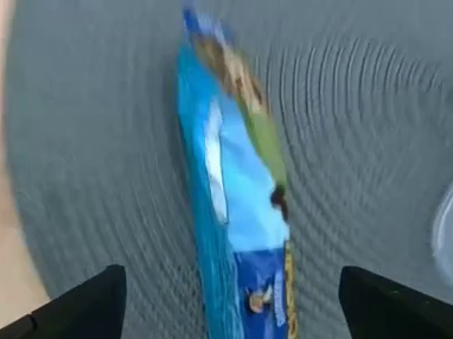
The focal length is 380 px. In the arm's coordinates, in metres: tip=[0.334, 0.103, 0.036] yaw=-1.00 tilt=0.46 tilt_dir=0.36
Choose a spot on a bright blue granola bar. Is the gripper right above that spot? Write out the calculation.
Bright blue granola bar: pixel (242, 213)
Where the gripper would land: (229, 279)
Error right in the image ≈ 0.004 m
Error up in the image ≈ 0.020 m
Image right, in the arm's axes = (cos(yaw), sin(yaw)) = (cos(-1.00), sin(-1.00)) = (0.540, -0.841)
Image up, in the arm's axes = (-sin(yaw), cos(yaw)) = (0.841, 0.540)
Move = error right * image right + error up * image up = 0.004 * (0.540, -0.841) + 0.020 * (0.841, 0.540) = (0.019, 0.007) m
Target = tip + move = (0.334, 0.103) + (0.019, 0.007) = (0.353, 0.110) m
Length of the move = sqrt(0.019^2 + 0.007^2) = 0.02025 m
Lined up (within 0.02 m)? 0.02025 >= 0.02, so no
